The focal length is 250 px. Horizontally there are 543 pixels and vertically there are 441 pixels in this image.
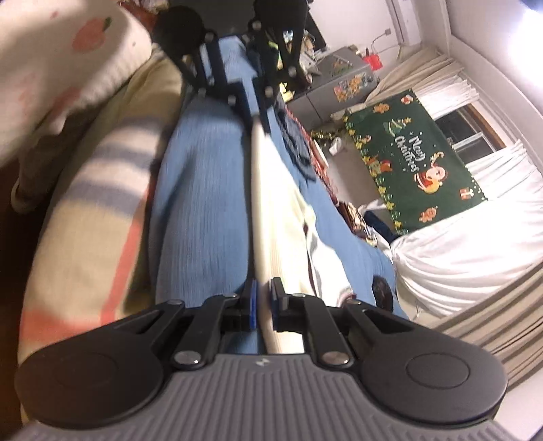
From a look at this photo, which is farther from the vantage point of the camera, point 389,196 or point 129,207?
point 389,196

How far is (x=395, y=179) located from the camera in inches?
82.85

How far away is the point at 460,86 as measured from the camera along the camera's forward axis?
1.943 metres

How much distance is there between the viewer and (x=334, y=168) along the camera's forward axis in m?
2.636

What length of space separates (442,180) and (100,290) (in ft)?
8.071

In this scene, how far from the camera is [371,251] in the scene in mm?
1544

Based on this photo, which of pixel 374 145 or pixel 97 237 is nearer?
pixel 97 237

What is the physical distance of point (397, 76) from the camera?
94.09 inches

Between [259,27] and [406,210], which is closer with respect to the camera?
[259,27]

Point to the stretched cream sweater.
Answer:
(271, 217)

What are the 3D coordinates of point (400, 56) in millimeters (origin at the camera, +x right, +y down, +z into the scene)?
(1861, -2303, 2506)

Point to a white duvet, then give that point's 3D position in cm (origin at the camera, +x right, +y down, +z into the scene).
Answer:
(475, 237), at (174.6, 11.2, 154.4)

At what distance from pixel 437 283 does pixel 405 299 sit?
29.5 centimetres

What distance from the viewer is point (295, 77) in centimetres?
20.5

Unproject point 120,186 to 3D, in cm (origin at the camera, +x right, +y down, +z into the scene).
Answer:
(-10.0, -2.6, 15.3)

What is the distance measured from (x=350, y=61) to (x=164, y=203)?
309.4 centimetres

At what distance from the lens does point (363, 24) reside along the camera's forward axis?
2242 millimetres

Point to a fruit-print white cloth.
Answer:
[61,57]

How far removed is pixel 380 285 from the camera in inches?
51.10

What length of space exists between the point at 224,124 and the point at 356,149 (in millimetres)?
2642
